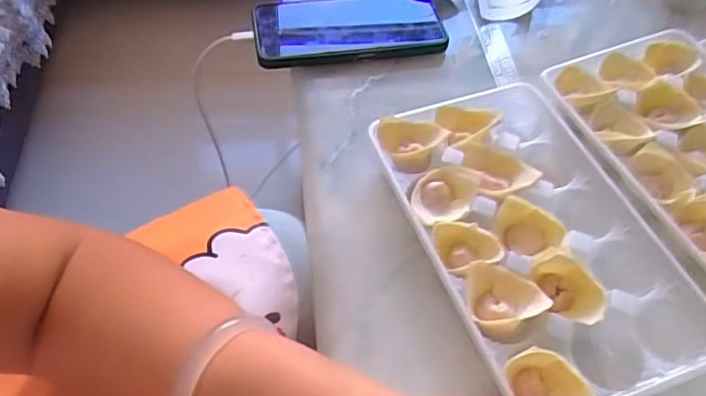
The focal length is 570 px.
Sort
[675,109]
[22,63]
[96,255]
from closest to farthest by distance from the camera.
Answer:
[96,255] < [675,109] < [22,63]

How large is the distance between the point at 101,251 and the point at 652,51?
0.435 m

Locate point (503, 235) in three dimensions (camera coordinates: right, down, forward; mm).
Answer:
(98, 25, 380)

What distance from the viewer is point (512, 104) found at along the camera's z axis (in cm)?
43.7

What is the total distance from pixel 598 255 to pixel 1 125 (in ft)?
2.656

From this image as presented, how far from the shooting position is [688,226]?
382mm

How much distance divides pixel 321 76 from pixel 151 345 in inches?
11.13

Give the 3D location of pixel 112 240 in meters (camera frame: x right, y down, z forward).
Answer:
(-0.138, 0.024, 0.313)

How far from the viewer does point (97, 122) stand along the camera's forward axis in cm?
130.0

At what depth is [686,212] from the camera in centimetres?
38.2

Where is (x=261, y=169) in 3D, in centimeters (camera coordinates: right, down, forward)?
(-10.5, -3.2, 63.4)

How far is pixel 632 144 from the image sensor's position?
413 millimetres

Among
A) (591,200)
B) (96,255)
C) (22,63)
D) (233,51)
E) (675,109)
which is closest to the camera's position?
(96,255)

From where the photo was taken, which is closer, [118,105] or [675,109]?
[675,109]

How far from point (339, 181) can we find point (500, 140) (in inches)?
4.59

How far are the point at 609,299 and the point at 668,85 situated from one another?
19.2 centimetres

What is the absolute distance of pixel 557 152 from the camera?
40.8 centimetres

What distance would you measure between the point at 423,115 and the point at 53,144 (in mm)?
1151

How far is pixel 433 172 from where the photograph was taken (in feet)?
1.272

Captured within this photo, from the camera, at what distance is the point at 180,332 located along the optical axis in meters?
0.264

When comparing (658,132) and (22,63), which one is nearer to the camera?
(658,132)

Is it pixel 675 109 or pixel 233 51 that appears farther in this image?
pixel 233 51

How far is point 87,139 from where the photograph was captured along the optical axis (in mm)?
1306
